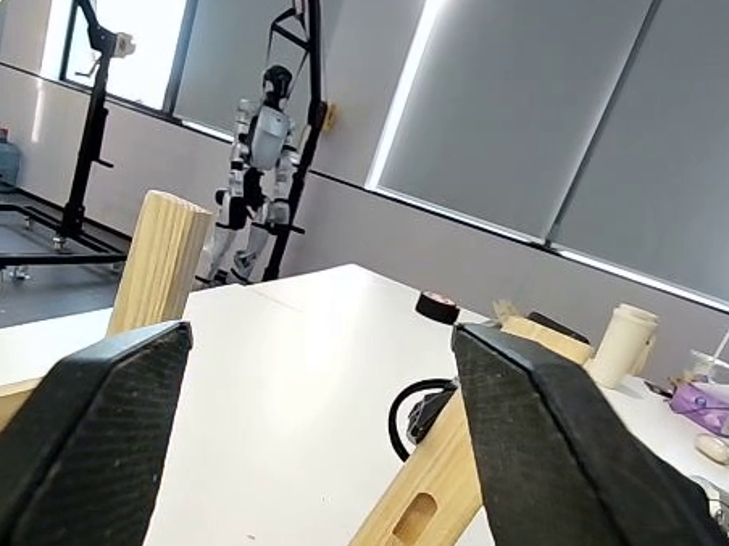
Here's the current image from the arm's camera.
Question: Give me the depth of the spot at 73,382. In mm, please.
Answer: about 64 mm

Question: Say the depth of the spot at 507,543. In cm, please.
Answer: about 7.8 cm

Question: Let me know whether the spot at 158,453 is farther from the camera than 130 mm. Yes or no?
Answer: no

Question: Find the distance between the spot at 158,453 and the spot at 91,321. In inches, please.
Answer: about 21.8 in

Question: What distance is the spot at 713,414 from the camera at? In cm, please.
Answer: about 103.5 cm

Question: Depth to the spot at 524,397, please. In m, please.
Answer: about 0.071 m

